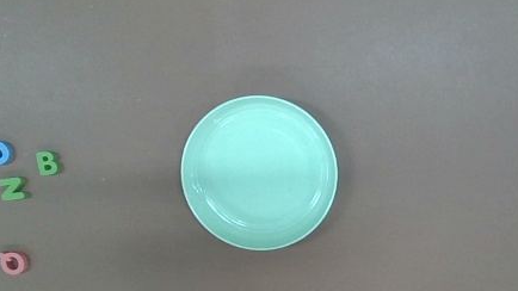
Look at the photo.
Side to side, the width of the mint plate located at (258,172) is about 20.0 centimetres.
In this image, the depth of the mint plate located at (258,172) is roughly 60.6 centimetres.
